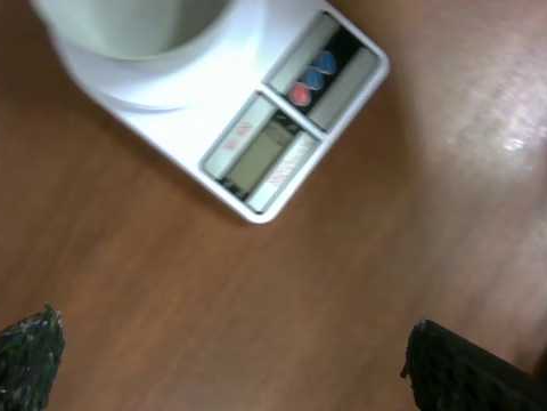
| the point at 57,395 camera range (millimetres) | 252 |
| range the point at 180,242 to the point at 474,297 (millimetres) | 217 |
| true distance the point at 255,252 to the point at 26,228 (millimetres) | 170 |
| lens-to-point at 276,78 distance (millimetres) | 256 |
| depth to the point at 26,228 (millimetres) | 257 |
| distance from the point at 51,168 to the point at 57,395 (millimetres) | 165 |
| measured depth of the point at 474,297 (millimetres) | 280 |
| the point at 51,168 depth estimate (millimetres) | 261 |
